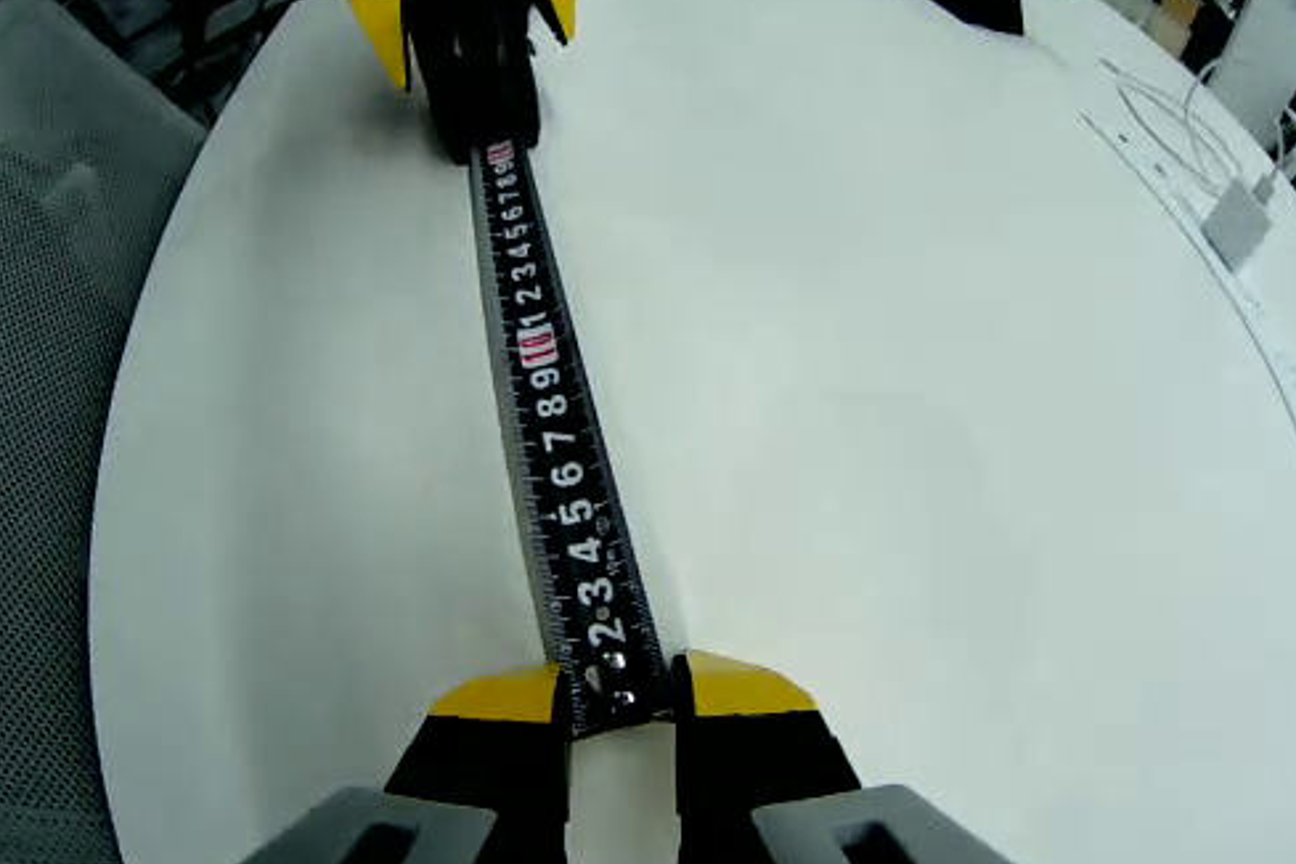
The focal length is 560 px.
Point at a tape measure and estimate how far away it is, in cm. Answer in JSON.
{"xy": [581, 568], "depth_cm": 13.1}
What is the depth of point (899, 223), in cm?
19.2
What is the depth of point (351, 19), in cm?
34.6
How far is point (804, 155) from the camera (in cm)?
21.3
